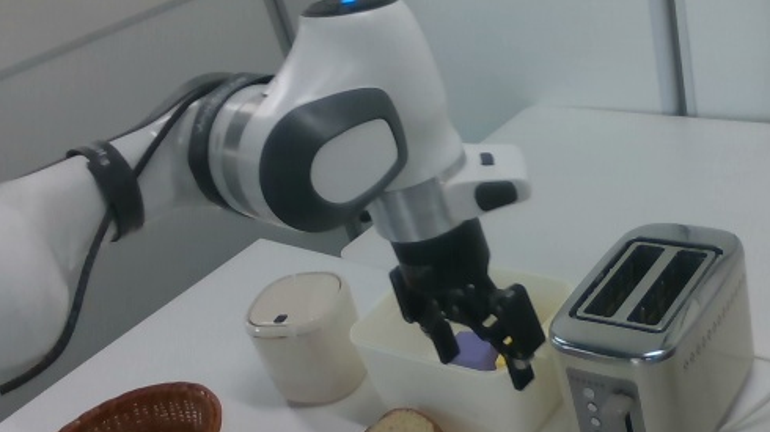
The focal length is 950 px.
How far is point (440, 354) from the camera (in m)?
0.877
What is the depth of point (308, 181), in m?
0.624
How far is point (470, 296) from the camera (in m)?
0.783
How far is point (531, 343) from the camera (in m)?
0.788
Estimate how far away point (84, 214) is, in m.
0.634
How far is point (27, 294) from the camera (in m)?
0.509
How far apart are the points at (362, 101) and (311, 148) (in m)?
0.053
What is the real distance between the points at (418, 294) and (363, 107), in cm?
25.7
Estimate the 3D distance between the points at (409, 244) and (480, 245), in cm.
5.7
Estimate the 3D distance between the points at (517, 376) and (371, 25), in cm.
32.3
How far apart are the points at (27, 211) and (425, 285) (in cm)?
31.2
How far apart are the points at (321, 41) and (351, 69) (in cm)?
2.8
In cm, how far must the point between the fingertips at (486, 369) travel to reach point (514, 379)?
5.1
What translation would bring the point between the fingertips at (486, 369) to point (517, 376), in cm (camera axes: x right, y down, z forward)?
2.8, 0.2, -4.3
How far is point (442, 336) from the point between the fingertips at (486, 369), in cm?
5.1
